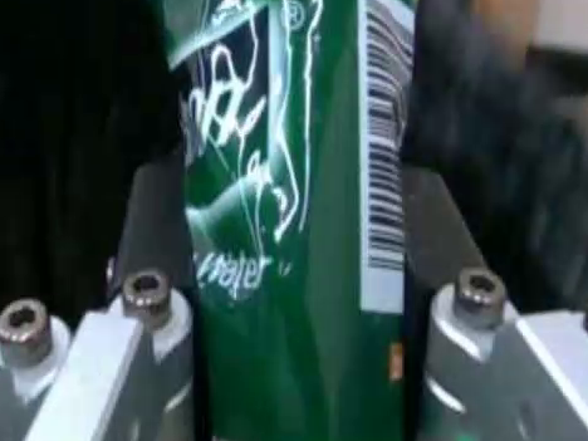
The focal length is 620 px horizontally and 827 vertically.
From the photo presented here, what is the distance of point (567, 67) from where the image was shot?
801 millimetres

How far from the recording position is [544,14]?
0.789 m

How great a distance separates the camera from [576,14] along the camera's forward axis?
2.544ft

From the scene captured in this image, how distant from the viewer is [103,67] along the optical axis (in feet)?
0.643

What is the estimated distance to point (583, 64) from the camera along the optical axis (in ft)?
2.596

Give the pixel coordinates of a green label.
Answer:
[292,190]

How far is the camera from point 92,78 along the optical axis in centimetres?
19.8

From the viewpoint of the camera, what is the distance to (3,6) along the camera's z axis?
0.181 metres
